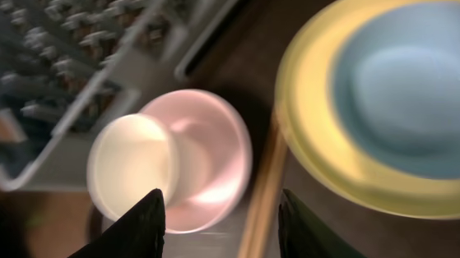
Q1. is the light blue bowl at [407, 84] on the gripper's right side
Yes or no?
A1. Yes

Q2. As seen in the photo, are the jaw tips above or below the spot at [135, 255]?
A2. Above

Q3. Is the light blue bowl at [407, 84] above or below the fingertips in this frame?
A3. Above

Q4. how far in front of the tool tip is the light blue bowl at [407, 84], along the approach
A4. ~13.4 centimetres

